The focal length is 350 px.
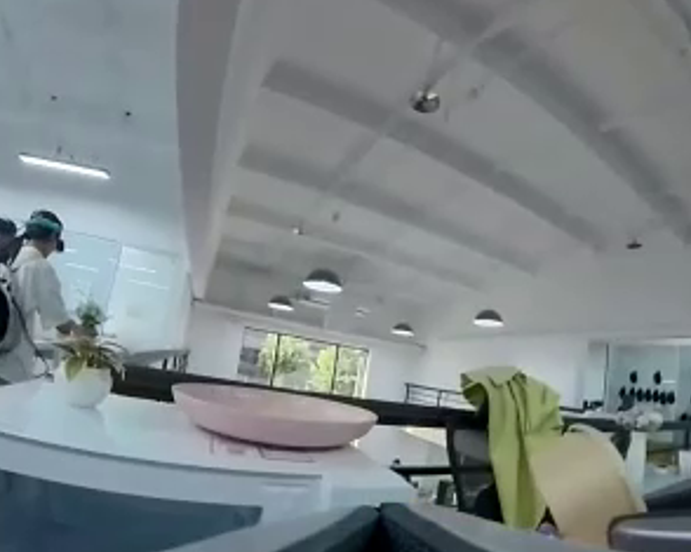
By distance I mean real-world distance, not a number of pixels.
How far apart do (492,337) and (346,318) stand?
291.5 cm

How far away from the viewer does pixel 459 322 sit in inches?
262.49

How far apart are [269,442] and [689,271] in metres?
6.590

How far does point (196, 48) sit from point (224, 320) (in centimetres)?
548.3

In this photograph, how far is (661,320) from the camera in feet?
14.140

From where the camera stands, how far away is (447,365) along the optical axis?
21.231ft

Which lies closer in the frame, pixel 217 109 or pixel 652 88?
pixel 217 109

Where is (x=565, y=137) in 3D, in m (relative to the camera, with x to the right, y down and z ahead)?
(2.157, -1.464, 3.122)

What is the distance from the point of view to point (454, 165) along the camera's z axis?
3.818m

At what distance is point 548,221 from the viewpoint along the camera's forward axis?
4.388 metres

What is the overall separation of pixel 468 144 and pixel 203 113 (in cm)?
288.8

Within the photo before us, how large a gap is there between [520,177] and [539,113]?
1061 millimetres

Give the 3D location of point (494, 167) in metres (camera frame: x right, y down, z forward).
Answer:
(1.715, -1.307, 3.912)

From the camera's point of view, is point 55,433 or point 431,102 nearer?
point 55,433

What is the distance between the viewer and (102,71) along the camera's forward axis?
10.146 ft

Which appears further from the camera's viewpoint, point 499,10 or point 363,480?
point 499,10

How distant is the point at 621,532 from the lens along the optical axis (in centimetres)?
10.5

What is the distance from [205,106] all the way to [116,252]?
4.043m

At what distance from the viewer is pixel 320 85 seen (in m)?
3.253

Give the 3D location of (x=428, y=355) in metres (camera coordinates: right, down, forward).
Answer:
(1.621, 1.540, 6.606)

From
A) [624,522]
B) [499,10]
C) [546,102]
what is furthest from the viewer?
[546,102]

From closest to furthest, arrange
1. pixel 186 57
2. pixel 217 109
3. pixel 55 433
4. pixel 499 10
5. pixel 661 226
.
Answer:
pixel 55 433 < pixel 186 57 < pixel 217 109 < pixel 499 10 < pixel 661 226

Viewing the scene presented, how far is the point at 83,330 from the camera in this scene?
13.48 inches
